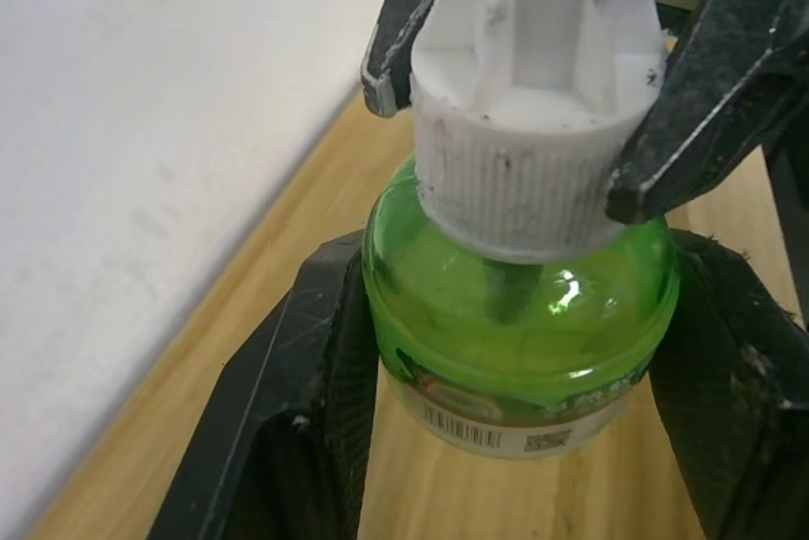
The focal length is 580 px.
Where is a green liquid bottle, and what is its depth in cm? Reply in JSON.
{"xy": [512, 358], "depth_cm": 6.4}
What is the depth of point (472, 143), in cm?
5.5
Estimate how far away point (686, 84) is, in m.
0.061
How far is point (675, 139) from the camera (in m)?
0.061
